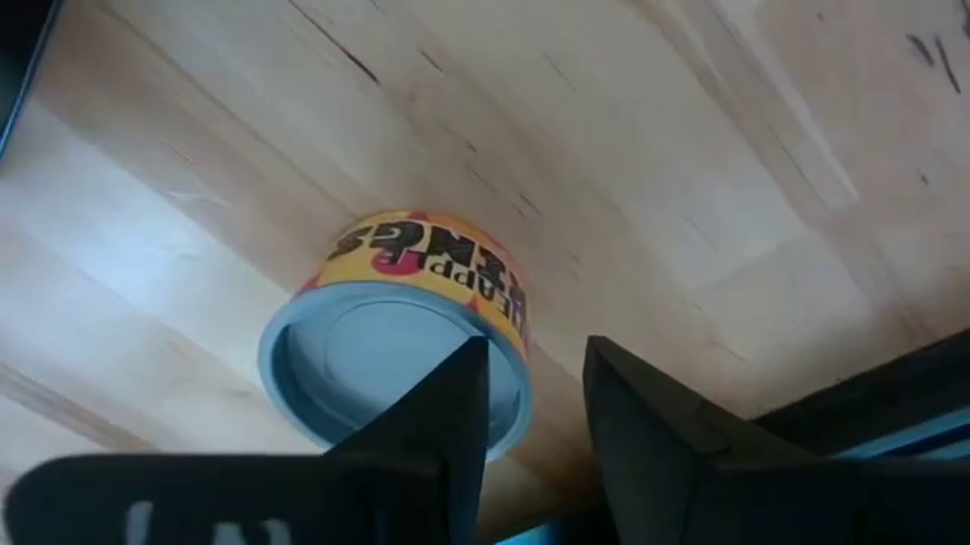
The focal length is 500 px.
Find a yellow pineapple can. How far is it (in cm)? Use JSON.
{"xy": [396, 341], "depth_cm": 12.0}
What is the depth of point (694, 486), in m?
0.06
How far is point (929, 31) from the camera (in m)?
0.10
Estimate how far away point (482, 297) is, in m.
0.11
